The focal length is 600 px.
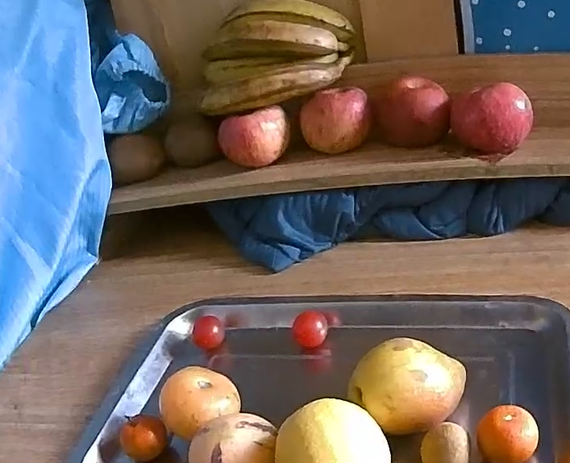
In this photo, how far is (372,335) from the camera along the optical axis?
40.8 centimetres

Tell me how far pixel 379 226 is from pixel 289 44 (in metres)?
0.182

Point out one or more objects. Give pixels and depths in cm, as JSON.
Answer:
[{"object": "orange fruit", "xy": [199, 400], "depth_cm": 33.2}, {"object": "pear", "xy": [409, 385], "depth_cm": 29.4}, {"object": "striped melon", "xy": [232, 456], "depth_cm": 28.5}, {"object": "big yellow lemon", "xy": [332, 459], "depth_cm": 25.9}]

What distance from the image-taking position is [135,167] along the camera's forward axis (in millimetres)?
592

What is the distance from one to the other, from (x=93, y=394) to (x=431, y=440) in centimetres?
25.6

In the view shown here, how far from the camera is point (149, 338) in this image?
0.441 m

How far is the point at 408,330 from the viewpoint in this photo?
40.4cm

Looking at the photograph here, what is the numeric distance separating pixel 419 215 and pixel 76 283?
33.2 centimetres

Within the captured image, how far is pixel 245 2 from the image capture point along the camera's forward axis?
58.4cm

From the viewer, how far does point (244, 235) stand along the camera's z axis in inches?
21.65

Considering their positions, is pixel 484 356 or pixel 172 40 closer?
pixel 484 356

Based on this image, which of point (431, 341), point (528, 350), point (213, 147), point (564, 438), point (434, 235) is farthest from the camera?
point (213, 147)

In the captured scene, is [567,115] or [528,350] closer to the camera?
[528,350]

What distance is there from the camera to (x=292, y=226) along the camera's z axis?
0.530 meters

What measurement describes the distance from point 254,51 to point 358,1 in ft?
0.371

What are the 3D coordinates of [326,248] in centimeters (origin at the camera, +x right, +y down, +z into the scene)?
(3.7, 1.5, 53.4)

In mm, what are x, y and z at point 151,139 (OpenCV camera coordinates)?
(-137, -97, 604)

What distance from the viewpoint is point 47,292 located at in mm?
549
